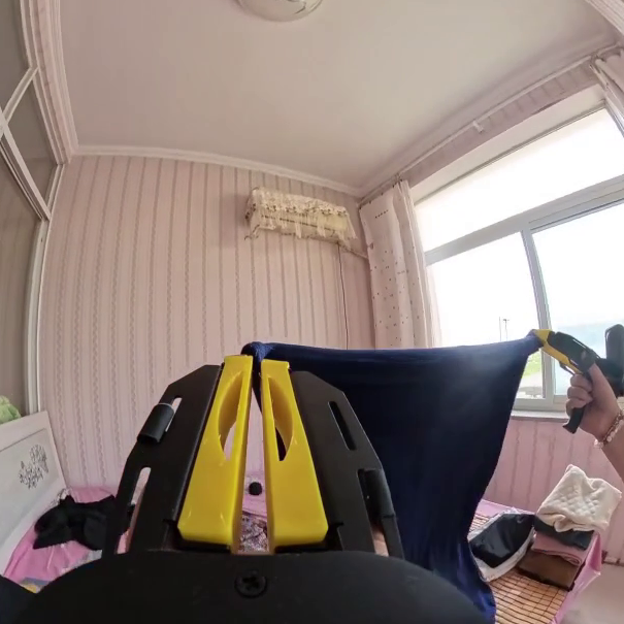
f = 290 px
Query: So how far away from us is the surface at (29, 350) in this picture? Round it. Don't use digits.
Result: four feet
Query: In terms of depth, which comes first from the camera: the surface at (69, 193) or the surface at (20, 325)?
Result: the surface at (20, 325)
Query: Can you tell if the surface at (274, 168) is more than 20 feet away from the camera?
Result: no
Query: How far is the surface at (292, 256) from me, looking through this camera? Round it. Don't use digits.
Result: nine feet
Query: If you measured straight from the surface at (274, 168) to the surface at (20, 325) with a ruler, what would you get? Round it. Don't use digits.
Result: nine feet
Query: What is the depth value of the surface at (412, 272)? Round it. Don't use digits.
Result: nine feet
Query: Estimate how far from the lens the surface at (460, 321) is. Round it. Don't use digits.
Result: eight feet
